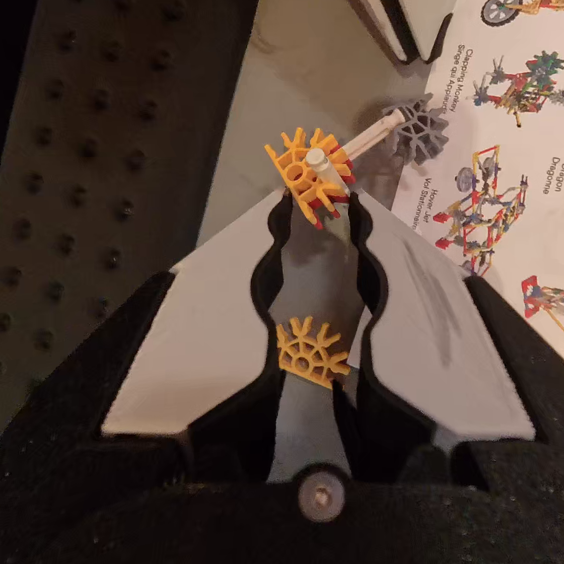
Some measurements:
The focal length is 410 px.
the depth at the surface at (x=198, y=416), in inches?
2.7 inches
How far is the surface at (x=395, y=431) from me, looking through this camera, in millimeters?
73 millimeters
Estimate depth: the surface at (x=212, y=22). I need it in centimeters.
16.4 centimeters
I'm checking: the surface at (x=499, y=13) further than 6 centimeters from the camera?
Yes
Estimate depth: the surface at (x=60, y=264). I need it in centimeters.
18.9 centimeters
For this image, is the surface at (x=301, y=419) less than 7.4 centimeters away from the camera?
No
